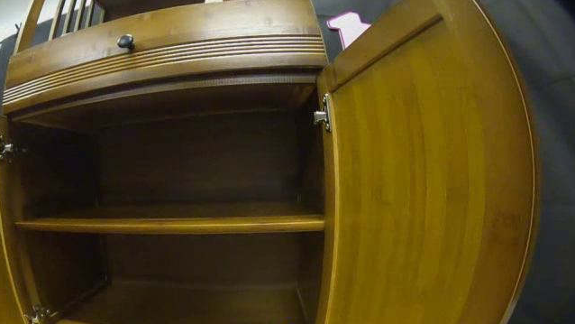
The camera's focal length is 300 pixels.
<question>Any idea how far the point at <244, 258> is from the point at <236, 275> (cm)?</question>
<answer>Straight line: 6.6 centimeters.</answer>
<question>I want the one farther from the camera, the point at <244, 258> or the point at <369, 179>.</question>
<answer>I'd go with the point at <244, 258>.</answer>
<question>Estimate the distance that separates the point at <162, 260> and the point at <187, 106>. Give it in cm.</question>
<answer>About 53.3 centimeters, straight-line.</answer>
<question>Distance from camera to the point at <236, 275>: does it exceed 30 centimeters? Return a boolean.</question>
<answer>true</answer>
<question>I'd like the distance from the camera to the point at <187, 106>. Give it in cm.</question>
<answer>Maybe 54.2 centimeters.</answer>
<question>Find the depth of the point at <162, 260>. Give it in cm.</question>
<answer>75.1 centimeters, roughly.</answer>
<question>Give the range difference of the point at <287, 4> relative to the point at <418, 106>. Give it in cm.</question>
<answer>Close to 22.2 centimeters.</answer>
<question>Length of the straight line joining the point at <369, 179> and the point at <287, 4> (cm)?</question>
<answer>Roughly 34.9 centimeters in a straight line.</answer>
